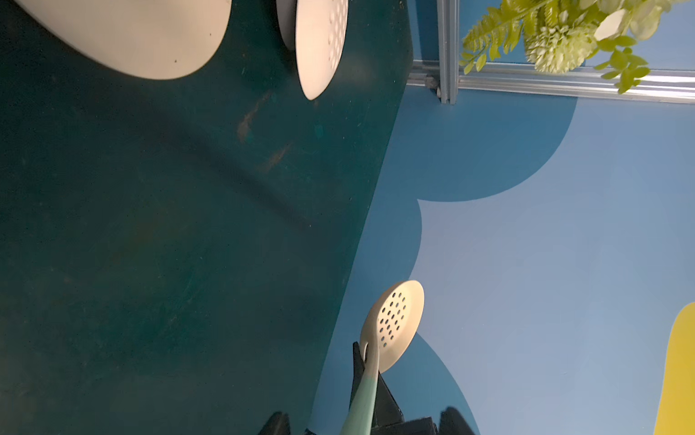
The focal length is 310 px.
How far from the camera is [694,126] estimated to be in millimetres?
471

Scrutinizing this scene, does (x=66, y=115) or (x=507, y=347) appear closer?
(x=66, y=115)

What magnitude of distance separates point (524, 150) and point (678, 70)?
255 millimetres

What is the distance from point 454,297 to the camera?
1.660 feet

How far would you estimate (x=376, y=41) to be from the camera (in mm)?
458

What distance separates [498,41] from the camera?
304mm

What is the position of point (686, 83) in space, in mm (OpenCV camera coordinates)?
(557, -205, 483)

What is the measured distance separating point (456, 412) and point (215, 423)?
1.006 feet

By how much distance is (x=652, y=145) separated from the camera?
1.570 ft

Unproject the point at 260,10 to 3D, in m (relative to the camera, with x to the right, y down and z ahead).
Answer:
(-0.067, -0.151, 0.258)

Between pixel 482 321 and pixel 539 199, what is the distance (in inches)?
8.57

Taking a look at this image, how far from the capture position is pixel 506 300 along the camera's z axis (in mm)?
479

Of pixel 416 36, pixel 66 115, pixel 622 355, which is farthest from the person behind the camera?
pixel 416 36

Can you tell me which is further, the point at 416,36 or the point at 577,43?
the point at 416,36

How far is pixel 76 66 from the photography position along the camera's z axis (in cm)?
16.2

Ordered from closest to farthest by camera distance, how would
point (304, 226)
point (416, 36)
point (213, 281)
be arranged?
1. point (213, 281)
2. point (304, 226)
3. point (416, 36)

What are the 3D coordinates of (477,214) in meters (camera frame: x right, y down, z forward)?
(0.233, -0.003, 0.530)

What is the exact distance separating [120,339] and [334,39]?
0.825 feet

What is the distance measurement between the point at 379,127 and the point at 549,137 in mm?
303

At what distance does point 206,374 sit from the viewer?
0.277 m

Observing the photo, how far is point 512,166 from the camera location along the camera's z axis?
0.535m

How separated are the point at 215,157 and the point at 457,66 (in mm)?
519

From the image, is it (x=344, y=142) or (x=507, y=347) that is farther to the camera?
(x=507, y=347)
